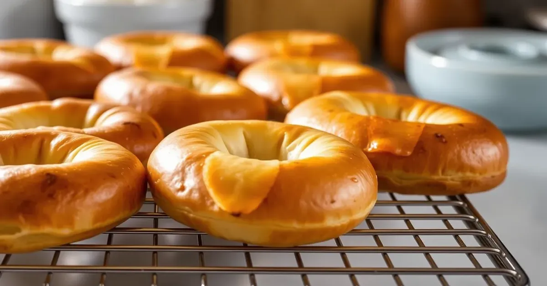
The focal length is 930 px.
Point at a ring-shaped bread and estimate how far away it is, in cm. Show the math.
Position in the image: (262, 182)
Edge pixels: (149, 171), (375, 192)
Apparent size = sqrt((375 - 149)**2 + (192 - 171)**2) = 227 px
Real size ~ 10.3 cm
Distance from the camera = focal length * real size / apparent size = 930 * 10.3 / 227 = 42.2 cm
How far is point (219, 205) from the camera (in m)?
0.41
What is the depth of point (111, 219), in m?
0.42
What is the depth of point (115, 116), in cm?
50.4
